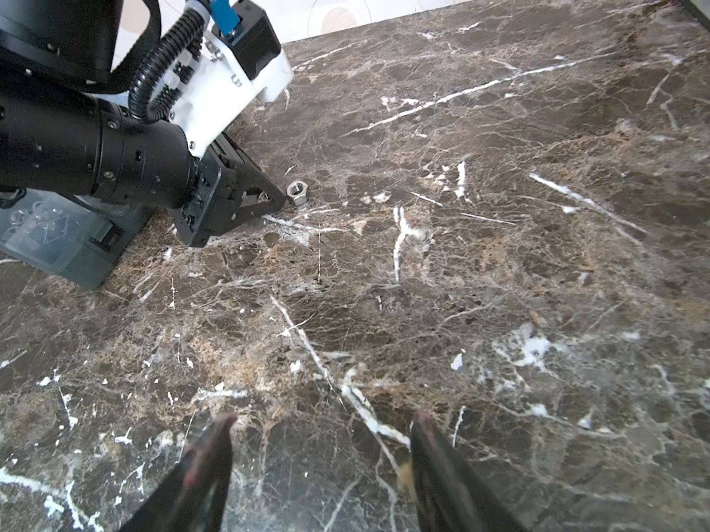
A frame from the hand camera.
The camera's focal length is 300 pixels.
The planar move that aligns the end effector with the silver nut located at (298, 189) is 24mm to the left and 15mm up.
Along the tool axis, the silver nut located at (298, 189) sits beyond the tool tip by 244mm.
